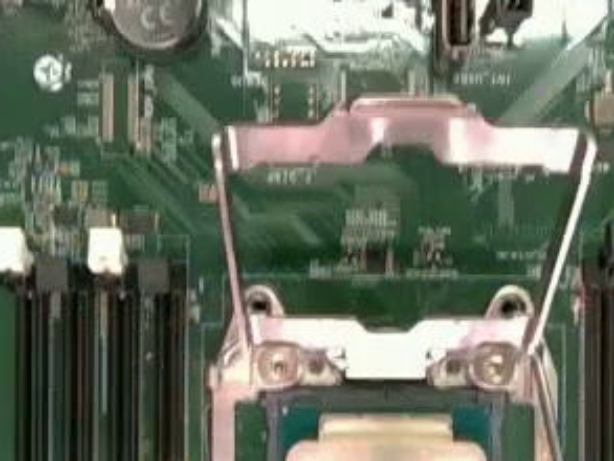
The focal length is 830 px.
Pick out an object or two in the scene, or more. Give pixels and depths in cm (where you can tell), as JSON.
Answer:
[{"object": "thin silvery metal cpu cover", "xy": [397, 130]}, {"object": "round silver battery", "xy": [149, 5], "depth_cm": 18.3}]

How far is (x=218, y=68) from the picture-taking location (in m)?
0.188

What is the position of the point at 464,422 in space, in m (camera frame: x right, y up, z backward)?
(0.034, -0.041, -0.177)

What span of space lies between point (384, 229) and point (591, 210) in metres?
0.046

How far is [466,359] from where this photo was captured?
0.178 meters

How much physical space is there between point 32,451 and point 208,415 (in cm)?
4.0

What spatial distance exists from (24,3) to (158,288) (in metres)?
0.075

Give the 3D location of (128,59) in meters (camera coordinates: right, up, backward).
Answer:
(-0.040, 0.038, -0.189)

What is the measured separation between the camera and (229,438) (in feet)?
0.596

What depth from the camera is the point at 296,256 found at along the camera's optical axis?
18.5 centimetres

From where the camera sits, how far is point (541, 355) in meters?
0.180

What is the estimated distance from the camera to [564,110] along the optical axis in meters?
0.185

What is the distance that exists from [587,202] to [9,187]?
0.424ft

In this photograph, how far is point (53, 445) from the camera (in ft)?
0.601

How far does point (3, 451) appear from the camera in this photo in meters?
0.184
